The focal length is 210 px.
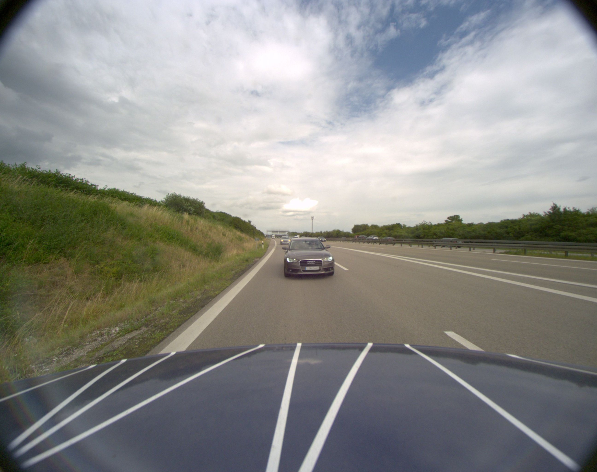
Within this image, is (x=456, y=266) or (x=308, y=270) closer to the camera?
(x=308, y=270)

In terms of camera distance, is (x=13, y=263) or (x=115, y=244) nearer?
(x=13, y=263)

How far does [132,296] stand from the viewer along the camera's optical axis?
22.6 ft

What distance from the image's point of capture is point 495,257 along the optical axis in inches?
562

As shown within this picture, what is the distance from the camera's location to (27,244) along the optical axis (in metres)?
6.35

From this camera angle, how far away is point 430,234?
1930 inches

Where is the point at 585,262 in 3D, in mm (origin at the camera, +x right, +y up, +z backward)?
(15501, -1314, -11371)

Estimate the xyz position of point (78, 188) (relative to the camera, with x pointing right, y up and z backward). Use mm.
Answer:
(-19466, 4400, -18435)

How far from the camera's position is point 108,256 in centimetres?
846

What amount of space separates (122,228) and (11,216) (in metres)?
3.93

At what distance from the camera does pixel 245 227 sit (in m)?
58.7

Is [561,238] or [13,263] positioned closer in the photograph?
[13,263]

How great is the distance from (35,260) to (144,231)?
7.83 m

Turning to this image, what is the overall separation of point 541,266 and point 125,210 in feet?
81.1

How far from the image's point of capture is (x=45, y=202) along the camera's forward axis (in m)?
8.67

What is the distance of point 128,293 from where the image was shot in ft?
23.3

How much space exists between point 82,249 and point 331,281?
8.93 meters

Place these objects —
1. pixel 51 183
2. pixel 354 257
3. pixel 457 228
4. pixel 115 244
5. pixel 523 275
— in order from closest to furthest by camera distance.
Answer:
pixel 523 275, pixel 115 244, pixel 354 257, pixel 51 183, pixel 457 228

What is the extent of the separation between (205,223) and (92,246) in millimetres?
22664

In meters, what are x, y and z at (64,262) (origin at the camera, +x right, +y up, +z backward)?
(-7.62, -0.79, -6.78)

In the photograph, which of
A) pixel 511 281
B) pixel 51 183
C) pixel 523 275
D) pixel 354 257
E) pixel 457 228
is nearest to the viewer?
pixel 511 281

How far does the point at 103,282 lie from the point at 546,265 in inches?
742

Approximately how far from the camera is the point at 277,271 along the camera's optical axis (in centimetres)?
991
